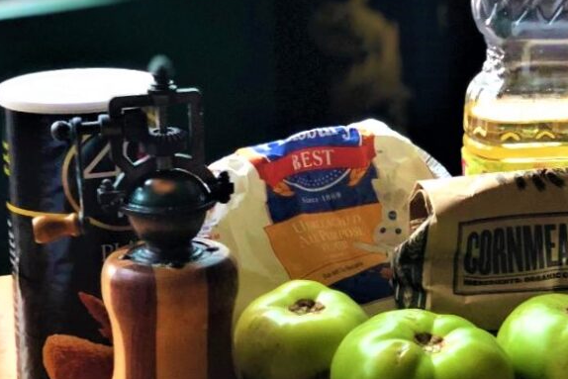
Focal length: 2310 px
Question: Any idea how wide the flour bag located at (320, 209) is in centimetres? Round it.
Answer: Roughly 15 cm.

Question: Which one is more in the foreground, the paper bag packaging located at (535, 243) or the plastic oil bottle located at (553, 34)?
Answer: Pretty sure it's the paper bag packaging.

